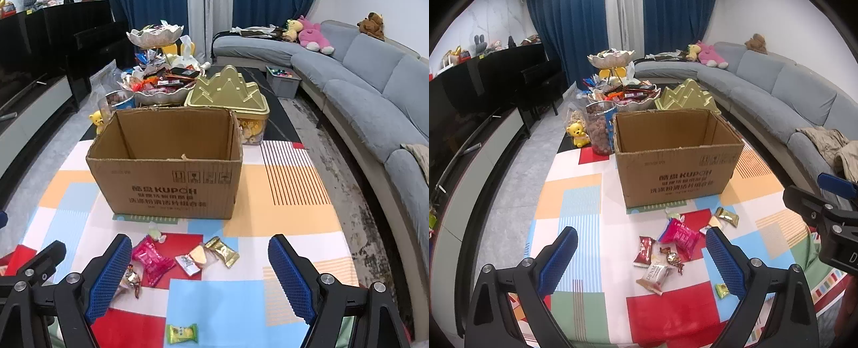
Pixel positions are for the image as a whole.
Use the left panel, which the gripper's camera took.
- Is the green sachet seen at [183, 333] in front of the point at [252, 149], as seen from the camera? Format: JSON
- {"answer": true}
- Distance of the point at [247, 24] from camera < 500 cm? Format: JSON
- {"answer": true}
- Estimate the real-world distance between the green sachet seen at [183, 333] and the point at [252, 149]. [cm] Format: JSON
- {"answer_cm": 44}
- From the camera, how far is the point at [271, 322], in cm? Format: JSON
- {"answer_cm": 25}
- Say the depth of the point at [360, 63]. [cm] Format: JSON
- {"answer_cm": 133}
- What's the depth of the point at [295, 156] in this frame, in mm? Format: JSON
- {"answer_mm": 518}
